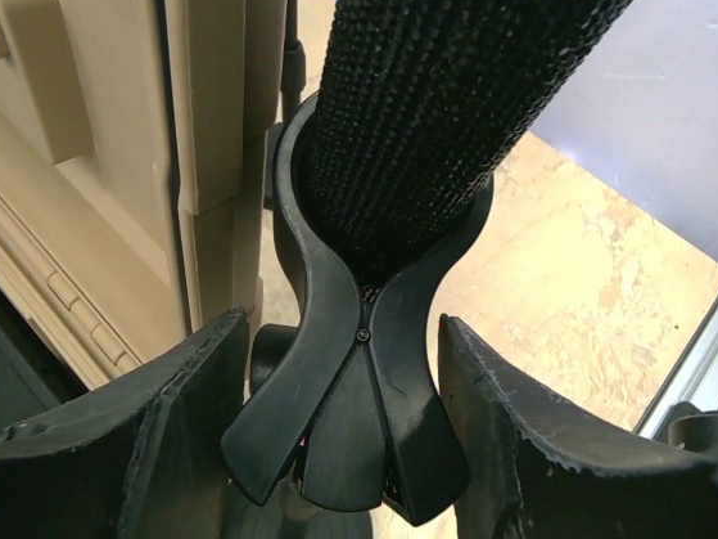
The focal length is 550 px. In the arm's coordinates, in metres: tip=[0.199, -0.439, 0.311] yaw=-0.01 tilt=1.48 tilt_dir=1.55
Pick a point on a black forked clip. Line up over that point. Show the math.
Black forked clip: at (341, 417)
Where the gripper would land: (345, 326)
Offset right in the picture ≈ -0.002 m
Offset up in the picture ≈ -0.035 m
Picture right, in the arm's axes = (cos(yaw), sin(yaw)) = (cos(-0.01), sin(-0.01)) = (1.000, -0.010)
Picture up, in the arm's axes = (-sin(yaw), cos(yaw)) = (0.010, 1.000)
Move = offset right × picture right + offset up × picture up = -0.002 × (1.000, -0.010) + (-0.035) × (0.010, 1.000) = (-0.002, -0.035) m
New position = tip + move = (0.199, -0.439) + (-0.002, -0.035) = (0.197, -0.474) m
Distance to move = √((-0.002)² + (-0.035)²) = 0.035 m
Lined up before the move (within 0.02 m)? 0.035 ≥ 0.02, so no
